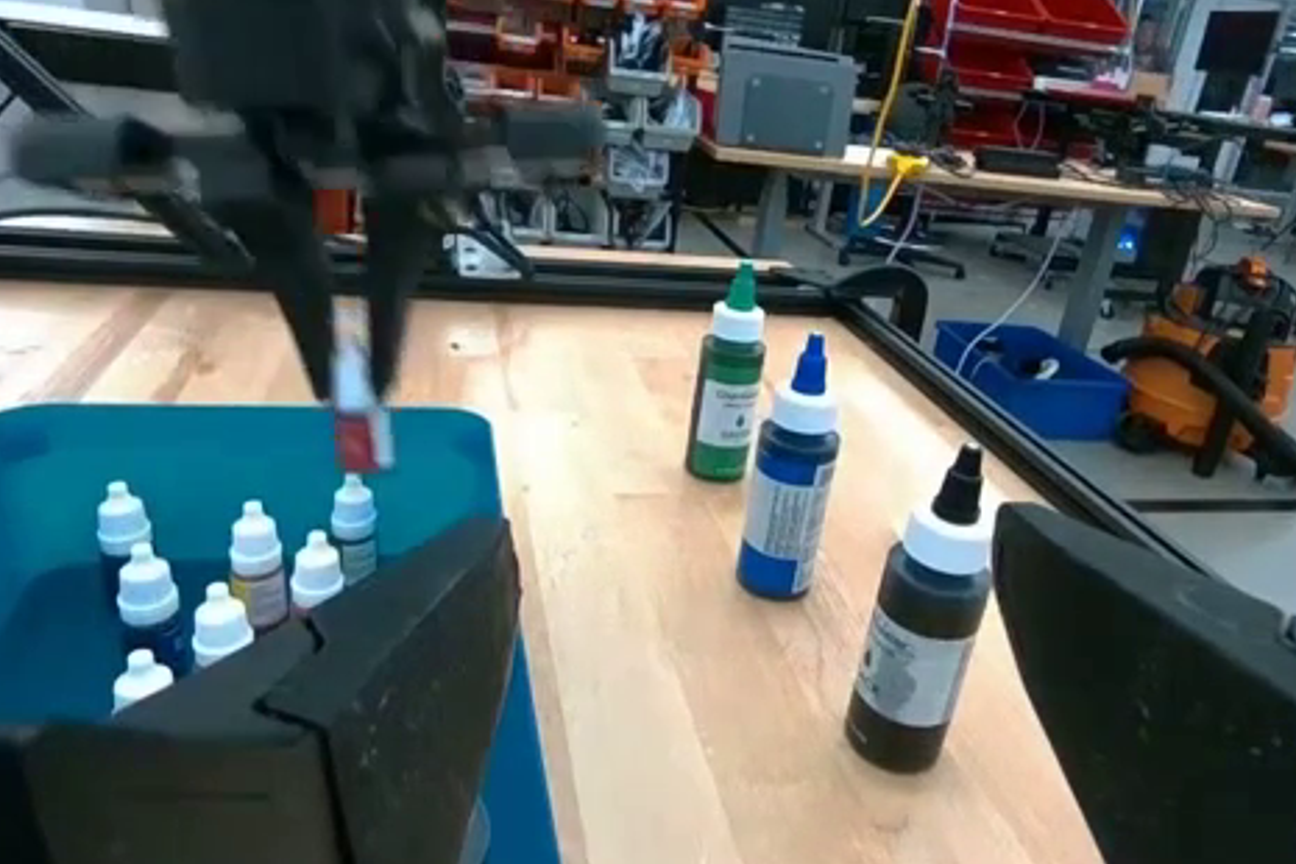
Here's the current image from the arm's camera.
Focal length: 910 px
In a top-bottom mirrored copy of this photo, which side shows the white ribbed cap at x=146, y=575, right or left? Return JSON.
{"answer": "left"}
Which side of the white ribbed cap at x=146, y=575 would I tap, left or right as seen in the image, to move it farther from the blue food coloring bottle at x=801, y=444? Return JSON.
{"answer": "right"}
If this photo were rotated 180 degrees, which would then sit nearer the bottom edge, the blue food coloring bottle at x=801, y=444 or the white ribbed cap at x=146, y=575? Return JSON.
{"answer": "the blue food coloring bottle"}
